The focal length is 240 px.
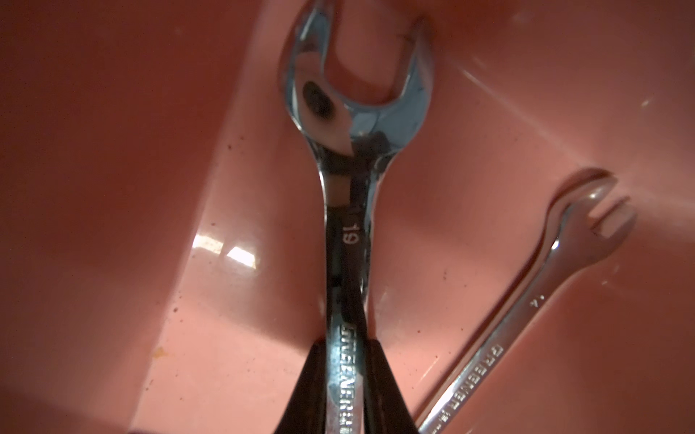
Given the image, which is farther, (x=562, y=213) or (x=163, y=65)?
(x=562, y=213)

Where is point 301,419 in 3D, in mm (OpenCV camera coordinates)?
(-11, 47, 60)

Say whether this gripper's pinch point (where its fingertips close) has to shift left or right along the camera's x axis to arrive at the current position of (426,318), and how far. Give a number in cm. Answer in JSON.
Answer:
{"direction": "right", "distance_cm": 3.2}

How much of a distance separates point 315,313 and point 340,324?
13 millimetres

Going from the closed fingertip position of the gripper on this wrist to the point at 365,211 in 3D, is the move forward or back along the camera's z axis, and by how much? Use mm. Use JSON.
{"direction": "back", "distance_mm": 22}

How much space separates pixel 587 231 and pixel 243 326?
0.414 ft

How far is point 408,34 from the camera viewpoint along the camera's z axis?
0.06m

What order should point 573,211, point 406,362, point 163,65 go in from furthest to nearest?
point 406,362 → point 573,211 → point 163,65

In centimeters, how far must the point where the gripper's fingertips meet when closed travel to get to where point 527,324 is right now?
7.4

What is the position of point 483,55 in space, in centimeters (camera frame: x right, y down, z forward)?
(3.7, -4.1, 6.6)

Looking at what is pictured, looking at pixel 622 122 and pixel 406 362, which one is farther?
pixel 406 362

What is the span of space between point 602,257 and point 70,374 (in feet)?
0.67

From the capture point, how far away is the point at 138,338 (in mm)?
89

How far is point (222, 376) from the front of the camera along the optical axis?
0.322 ft

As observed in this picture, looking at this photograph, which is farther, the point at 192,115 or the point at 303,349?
the point at 303,349

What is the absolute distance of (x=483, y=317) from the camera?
10.0 cm

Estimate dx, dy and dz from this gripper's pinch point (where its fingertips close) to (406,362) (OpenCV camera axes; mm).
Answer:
(27, 9, 10)

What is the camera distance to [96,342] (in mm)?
88

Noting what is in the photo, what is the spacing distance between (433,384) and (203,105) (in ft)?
0.45

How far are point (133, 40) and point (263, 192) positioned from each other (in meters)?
0.04

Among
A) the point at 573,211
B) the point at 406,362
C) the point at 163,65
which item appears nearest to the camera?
the point at 163,65

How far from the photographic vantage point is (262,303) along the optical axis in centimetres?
8.7

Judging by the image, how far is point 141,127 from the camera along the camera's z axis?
0.210 feet

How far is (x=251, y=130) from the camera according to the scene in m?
0.07

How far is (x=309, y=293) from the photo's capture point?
0.287 feet

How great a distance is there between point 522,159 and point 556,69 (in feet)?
0.08

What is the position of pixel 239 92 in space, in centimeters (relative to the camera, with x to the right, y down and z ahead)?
(-2.7, -3.0, 6.3)
